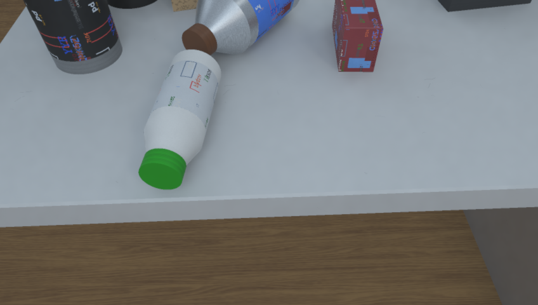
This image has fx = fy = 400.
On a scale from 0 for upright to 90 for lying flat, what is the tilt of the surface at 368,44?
0°
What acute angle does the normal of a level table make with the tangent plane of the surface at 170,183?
0°
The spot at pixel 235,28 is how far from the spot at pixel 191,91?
3.6 inches
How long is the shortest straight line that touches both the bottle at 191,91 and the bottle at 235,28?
0.6 inches
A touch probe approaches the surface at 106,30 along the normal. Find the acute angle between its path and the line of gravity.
90°
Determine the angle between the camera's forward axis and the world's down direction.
41°
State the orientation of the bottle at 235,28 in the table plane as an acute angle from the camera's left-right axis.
57°
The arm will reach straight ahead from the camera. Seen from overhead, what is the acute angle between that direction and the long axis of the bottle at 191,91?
6°
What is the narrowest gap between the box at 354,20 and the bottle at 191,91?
4.4 inches
